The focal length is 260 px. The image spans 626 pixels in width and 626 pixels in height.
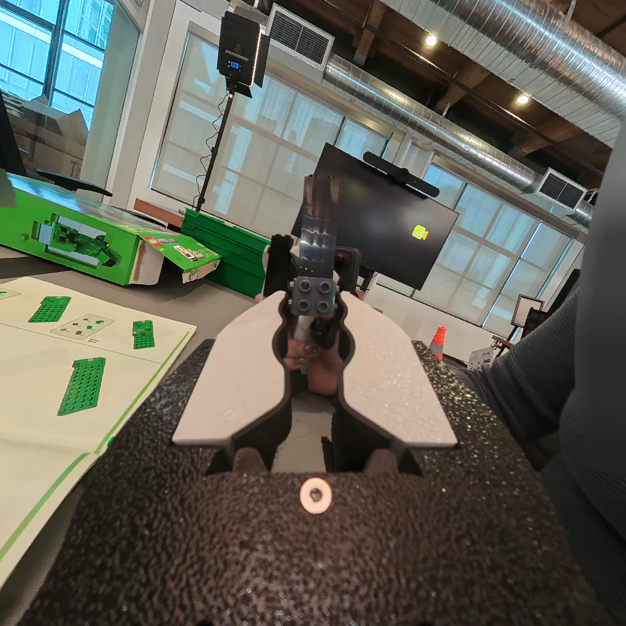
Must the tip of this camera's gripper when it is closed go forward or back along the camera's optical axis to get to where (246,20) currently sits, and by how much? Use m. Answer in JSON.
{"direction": "forward", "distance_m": 1.255}

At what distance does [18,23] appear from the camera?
3133 mm

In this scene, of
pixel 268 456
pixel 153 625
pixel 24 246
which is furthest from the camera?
pixel 24 246

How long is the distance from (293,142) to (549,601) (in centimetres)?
463.1

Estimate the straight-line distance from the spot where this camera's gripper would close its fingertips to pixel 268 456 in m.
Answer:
0.120

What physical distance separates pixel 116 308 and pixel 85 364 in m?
0.120

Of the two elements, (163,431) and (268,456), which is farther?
(268,456)

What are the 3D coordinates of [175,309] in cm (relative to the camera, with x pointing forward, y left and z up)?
(37.0, 19.3, 0.5)

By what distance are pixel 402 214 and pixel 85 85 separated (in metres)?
4.331

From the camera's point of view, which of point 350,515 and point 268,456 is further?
point 268,456

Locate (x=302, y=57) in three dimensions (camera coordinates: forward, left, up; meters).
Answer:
(2.804, 0.117, 2.724)

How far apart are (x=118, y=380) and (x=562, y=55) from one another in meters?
3.226

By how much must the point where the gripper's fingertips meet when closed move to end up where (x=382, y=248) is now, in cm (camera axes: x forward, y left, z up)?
(284.1, -78.7, 72.7)

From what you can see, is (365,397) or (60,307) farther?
(60,307)

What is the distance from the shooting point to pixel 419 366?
8.4cm

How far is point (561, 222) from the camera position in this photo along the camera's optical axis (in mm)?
4275

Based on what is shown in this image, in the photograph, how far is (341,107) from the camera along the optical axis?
3.701 meters

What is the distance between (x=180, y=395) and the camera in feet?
0.241

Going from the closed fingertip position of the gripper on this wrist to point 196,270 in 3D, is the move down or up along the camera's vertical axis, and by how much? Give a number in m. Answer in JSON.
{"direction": "up", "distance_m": 0.059}

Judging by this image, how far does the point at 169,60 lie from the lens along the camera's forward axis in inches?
133.69

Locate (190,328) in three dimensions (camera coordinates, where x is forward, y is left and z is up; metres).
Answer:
(0.321, 0.149, -0.019)

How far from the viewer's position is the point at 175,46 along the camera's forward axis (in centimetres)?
336.6

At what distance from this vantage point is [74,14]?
318.6cm

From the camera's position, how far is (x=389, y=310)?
4.472m

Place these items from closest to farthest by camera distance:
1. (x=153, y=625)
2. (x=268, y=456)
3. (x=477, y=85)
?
(x=153, y=625) → (x=268, y=456) → (x=477, y=85)

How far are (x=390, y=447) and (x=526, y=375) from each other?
1.188ft

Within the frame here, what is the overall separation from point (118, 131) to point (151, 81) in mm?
757
